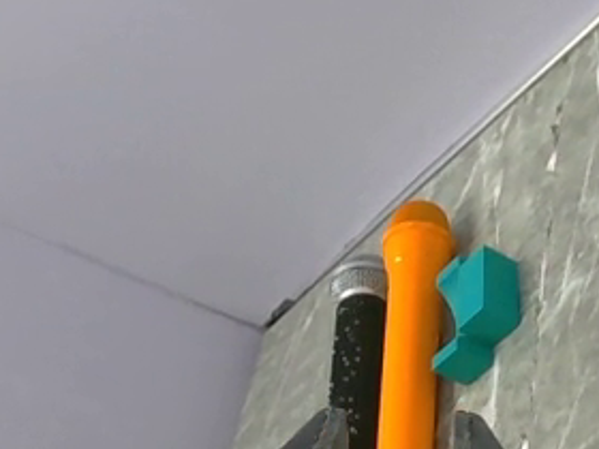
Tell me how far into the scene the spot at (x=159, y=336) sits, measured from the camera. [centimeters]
approx. 94.1 centimeters
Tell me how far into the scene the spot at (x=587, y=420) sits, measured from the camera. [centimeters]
approx. 35.7 centimeters
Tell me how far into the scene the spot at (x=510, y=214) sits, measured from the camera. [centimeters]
approx. 52.2 centimeters
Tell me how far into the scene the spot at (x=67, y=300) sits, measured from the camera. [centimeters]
approx. 92.0 centimeters
